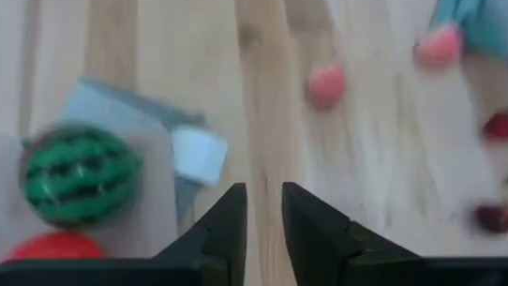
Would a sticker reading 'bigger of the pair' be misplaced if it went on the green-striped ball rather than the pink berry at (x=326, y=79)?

no

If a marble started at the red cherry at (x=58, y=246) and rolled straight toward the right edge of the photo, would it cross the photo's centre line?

yes

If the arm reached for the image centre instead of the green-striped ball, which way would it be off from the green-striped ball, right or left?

right

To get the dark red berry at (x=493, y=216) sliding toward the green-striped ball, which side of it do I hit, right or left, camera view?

right

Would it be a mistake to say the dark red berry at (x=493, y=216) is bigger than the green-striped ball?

yes

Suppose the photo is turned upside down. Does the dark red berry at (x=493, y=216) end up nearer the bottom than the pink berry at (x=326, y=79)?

no

